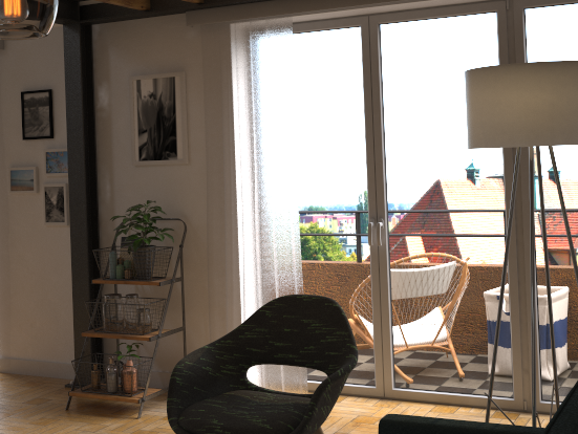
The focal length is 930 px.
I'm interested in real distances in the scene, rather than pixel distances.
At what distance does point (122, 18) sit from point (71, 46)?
0.41m

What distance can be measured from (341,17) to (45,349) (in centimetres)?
300

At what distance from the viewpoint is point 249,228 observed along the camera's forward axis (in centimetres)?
555

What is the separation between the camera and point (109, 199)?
238 inches

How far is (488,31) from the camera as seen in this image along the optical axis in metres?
5.14

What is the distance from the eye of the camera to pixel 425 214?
5382mm

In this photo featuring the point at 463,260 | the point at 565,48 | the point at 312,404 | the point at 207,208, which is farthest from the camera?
the point at 207,208

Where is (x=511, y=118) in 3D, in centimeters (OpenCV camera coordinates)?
(74, -33, 313)

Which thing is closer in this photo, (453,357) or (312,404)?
(312,404)

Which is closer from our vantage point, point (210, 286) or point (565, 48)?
point (565, 48)

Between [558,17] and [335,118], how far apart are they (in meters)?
1.39

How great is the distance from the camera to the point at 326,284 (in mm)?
5676

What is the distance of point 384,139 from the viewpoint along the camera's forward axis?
17.9 feet

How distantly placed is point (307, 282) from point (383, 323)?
527mm

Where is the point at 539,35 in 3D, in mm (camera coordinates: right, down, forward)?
(1351, -983, 5031)

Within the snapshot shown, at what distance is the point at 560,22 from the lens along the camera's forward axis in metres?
4.98

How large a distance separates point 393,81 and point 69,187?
2189mm

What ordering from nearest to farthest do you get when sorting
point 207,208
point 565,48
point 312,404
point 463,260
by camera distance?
point 312,404, point 565,48, point 463,260, point 207,208

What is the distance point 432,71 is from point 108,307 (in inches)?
92.8

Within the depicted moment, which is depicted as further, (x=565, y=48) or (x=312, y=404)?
(x=565, y=48)

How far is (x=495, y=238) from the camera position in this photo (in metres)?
5.22

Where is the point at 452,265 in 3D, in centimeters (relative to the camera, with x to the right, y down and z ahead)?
(92, 27, 534)

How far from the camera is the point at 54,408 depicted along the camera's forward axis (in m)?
5.54
